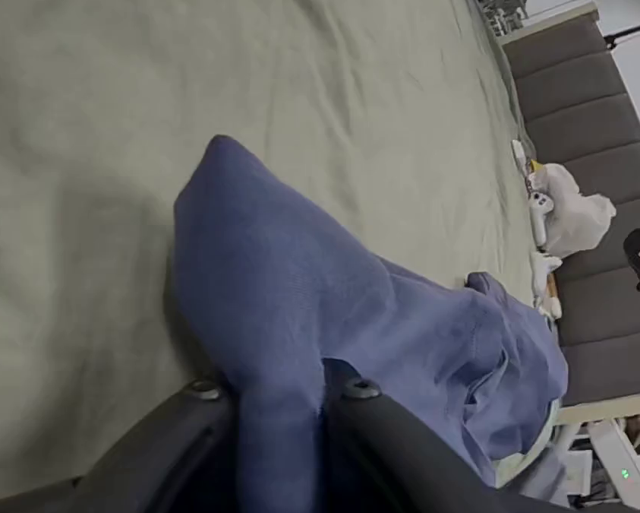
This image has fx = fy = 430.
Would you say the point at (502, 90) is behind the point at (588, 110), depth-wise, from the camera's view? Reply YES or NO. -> NO.
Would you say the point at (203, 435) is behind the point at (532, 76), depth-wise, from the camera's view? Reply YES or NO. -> NO.
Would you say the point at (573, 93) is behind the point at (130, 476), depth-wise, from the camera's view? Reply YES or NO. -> YES.
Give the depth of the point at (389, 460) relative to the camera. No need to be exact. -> 7 centimeters.
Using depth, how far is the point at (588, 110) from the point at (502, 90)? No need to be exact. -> 44 centimeters.
